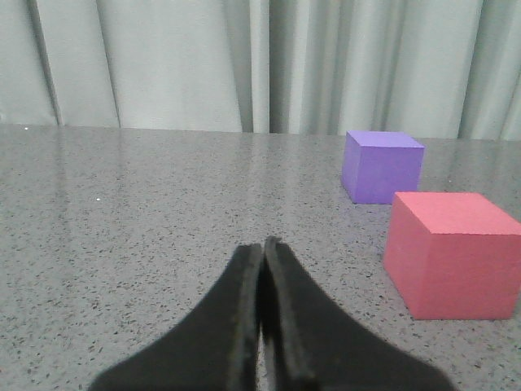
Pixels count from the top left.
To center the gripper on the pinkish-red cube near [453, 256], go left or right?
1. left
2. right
2.

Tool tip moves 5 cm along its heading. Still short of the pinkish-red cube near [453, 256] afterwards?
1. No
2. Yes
2.

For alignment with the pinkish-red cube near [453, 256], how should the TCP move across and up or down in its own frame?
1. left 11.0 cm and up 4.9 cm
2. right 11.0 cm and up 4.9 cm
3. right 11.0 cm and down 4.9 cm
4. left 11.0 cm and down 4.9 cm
3.

